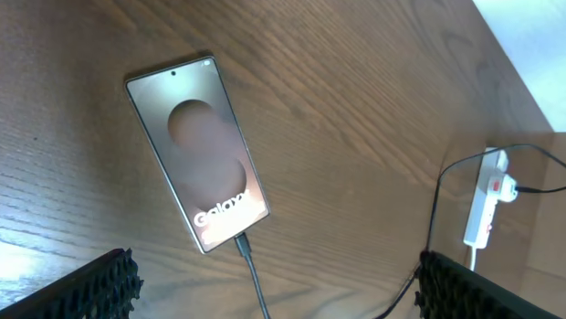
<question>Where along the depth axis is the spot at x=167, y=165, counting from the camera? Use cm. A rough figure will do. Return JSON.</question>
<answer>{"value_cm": 25}</answer>
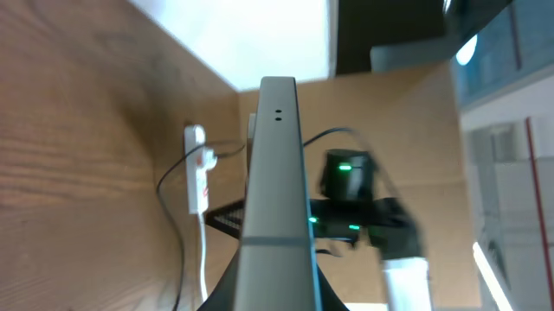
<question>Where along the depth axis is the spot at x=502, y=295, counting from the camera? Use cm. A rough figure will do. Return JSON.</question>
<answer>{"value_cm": 243}</answer>
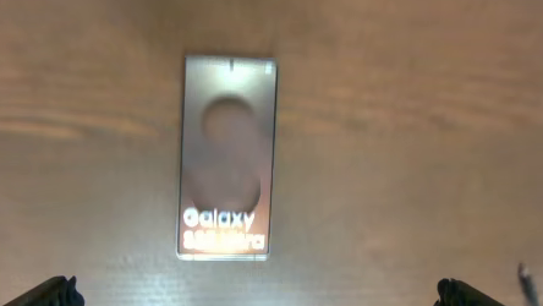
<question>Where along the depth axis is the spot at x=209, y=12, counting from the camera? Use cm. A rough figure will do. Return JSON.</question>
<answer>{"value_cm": 33}</answer>
